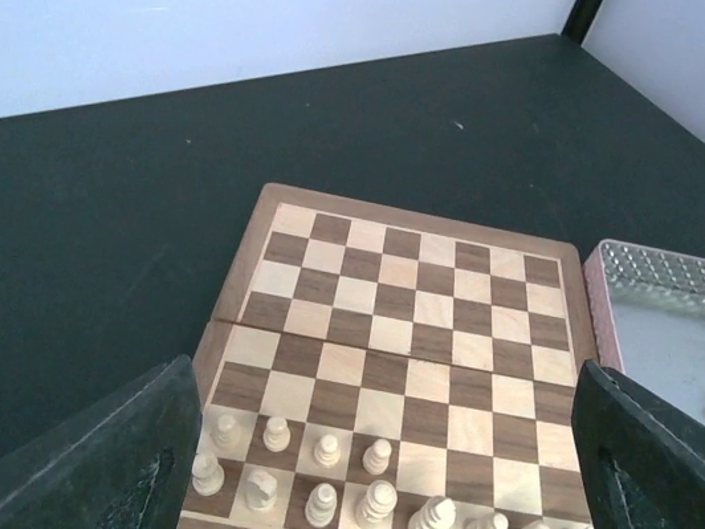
[request] You're trying to reach the tray at (661, 304). Move left or right?
a. right
b. left
[reply] a
[request] Exercise: find the lateral displacement from the fingertips to the pale pawn at (375, 459).
[reply] Left by 0.9 cm
[request] How far in front of the tool tip does the board at (433, 336) sit along the approach axis, ignoring sideways offset?
a. 6.0 cm
b. 23.3 cm
c. 11.8 cm
[reply] b
[request] does the gripper need to shift left to line up with the board at (433, 336)
a. Yes
b. No
[reply] b
[request] Along the approach direction, how far must the gripper still advance to reach the pale pawn at (375, 459)?
a. 14.2 cm
b. 8.4 cm
c. 5.0 cm
[reply] a
